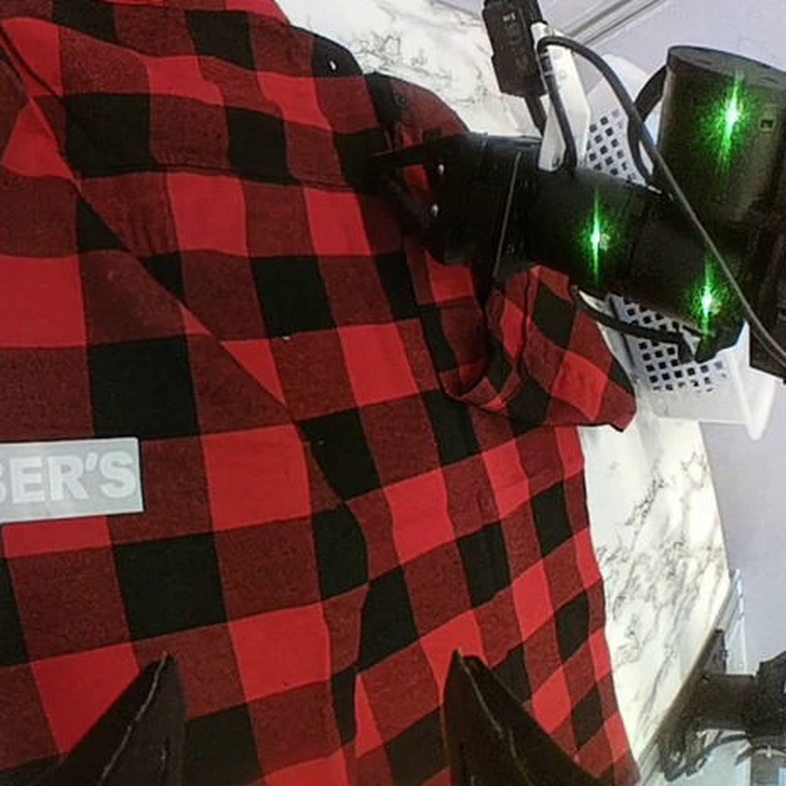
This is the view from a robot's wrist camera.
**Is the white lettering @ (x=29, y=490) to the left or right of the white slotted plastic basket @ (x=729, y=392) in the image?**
left

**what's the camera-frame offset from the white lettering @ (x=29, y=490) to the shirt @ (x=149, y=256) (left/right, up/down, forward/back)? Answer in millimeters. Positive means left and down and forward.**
-30, -89, 48

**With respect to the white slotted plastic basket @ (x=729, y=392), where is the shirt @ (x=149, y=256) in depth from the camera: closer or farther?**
closer

